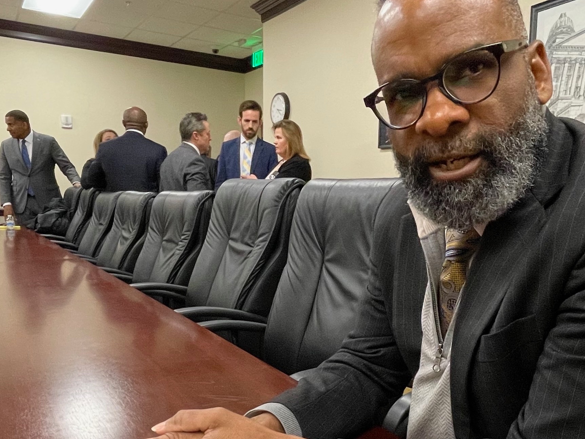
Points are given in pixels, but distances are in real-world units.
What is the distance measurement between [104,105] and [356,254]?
5956 millimetres

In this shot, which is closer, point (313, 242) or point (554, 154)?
point (554, 154)

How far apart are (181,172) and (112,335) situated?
3.11m

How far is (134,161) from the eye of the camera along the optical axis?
14.7 ft

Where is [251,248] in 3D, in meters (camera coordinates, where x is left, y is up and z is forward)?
(0.17, -0.12, 2.01)

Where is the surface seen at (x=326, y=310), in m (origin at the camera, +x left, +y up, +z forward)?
(-0.10, -0.28, 1.56)

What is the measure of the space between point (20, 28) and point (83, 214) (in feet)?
9.69

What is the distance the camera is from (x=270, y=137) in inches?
230

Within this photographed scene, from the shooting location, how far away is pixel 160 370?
93cm

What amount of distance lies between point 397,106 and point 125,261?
102 inches

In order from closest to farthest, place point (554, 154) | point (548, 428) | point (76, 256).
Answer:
point (548, 428) → point (554, 154) → point (76, 256)

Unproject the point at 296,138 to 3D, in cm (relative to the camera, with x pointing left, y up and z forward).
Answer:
(-1, 58, 377)

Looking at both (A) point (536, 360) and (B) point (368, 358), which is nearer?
(A) point (536, 360)

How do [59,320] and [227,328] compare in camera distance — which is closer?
[59,320]

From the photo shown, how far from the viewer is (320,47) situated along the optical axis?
475 cm

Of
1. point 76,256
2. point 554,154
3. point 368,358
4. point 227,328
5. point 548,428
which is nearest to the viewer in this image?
point 548,428

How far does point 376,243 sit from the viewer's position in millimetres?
949

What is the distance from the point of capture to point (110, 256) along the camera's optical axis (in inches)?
133

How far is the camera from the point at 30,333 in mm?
1151

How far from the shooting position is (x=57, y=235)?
4.98 m

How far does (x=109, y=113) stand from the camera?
262 inches

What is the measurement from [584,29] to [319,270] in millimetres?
2234

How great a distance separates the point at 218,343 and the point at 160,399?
0.32 m
